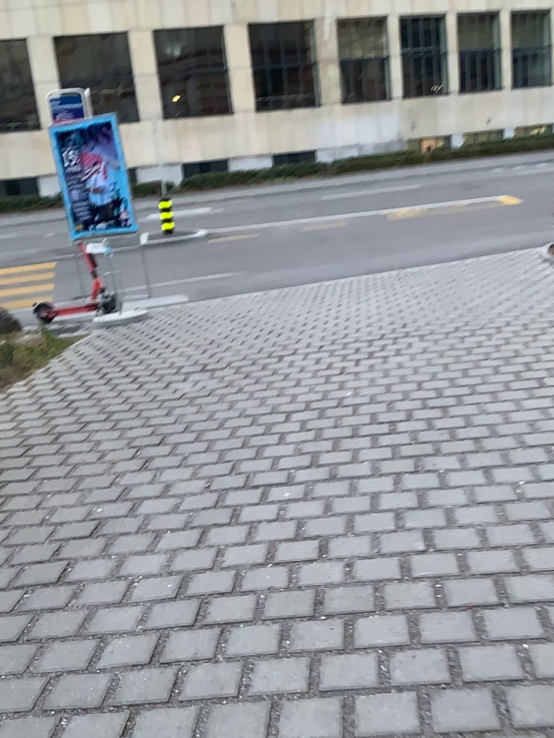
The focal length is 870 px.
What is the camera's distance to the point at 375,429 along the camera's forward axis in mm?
4642

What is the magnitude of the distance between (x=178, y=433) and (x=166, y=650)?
2.29 metres

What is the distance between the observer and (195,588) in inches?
123

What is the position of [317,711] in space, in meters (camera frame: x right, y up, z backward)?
(0.11, -0.91, -2.35)

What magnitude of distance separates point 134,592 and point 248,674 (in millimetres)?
748

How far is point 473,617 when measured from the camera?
270cm

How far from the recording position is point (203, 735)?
2.31 meters

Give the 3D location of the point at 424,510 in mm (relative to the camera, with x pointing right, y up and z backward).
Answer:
(601, -581, -3553)

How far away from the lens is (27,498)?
169 inches

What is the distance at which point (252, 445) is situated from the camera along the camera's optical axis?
4621mm

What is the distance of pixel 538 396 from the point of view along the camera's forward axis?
4771mm

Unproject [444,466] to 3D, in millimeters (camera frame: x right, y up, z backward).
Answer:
(773, -449, -4004)

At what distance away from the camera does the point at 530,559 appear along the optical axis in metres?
3.01

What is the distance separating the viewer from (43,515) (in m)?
4.05
